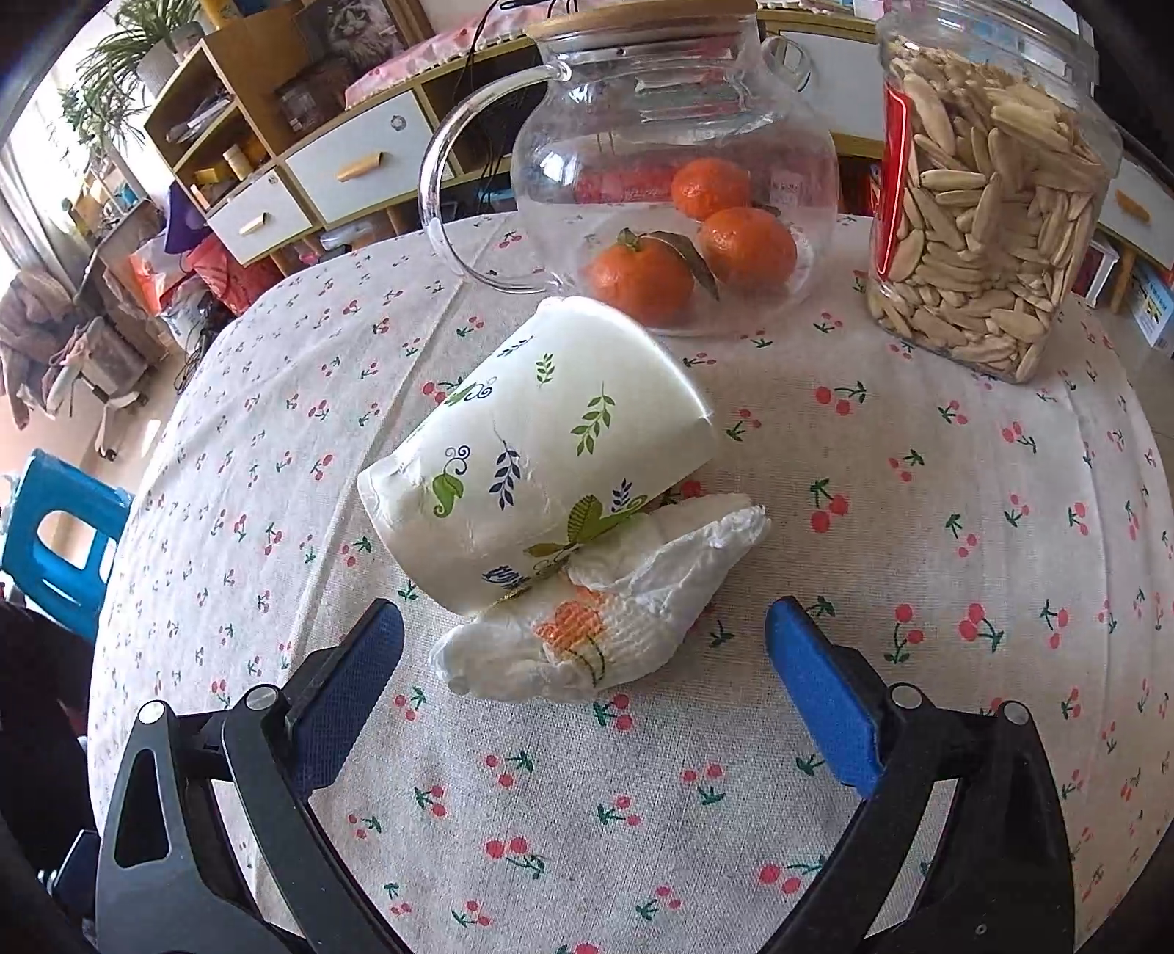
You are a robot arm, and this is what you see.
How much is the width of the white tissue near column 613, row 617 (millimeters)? roughly 34 millimetres
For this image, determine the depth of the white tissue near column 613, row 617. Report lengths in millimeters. Somewhere near 100 millimetres.
